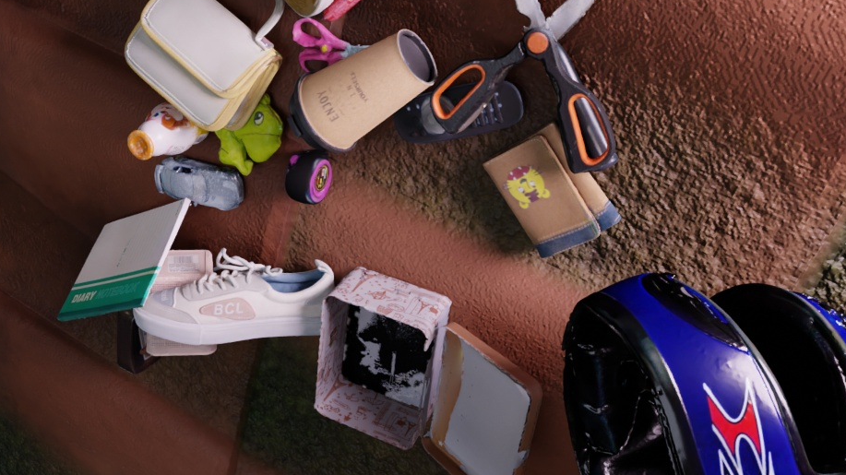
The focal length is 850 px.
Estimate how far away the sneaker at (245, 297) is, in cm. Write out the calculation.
Opposite edges: (133, 309), (333, 288)
True size across the line of sight ≈ 23.6 cm
Size in the image = √((333 - 133)² + (309 - 288)²) = 201 px
Depth = focal length × true size / size in the image = 850 × 23.6 / 201 = 99.8 cm
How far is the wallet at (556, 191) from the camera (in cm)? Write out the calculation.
Opposite edges: (520, 143), (584, 243)
True size across the line of sight ≈ 11.5 cm
Size in the image = √((584 - 520)² + (243 - 143)²) = 119 px
Depth = focal length × true size / size in the image = 850 × 11.5 / 119 = 82.1 cm
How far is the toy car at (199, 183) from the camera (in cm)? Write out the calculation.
Opposite edges: (153, 171), (245, 194)
True size across the line of sight ≈ 11.7 cm
Size in the image = √((245 - 153)² + (194 - 171)²) = 95 px
Depth = focal length × true size / size in the image = 850 × 11.7 / 95 = 104.7 cm
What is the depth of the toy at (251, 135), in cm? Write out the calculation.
Opposite edges: (220, 162), (280, 116)
True size across the line of sight ≈ 8.7 cm
Size in the image = √((280 - 220)² + (162 - 116)²) = 76 px
Depth = focal length × true size / size in the image = 850 × 8.7 / 76 = 97.3 cm
